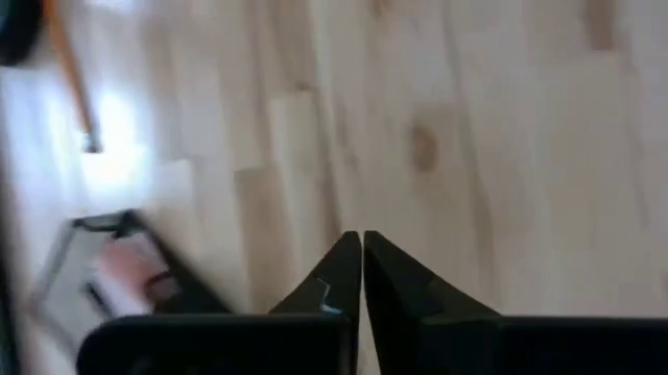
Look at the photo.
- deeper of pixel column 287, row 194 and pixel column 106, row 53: pixel column 106, row 53
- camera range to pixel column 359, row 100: 241 mm
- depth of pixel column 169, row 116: 300 mm
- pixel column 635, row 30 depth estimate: 186 mm
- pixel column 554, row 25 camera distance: 198 mm
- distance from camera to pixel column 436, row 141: 225 mm
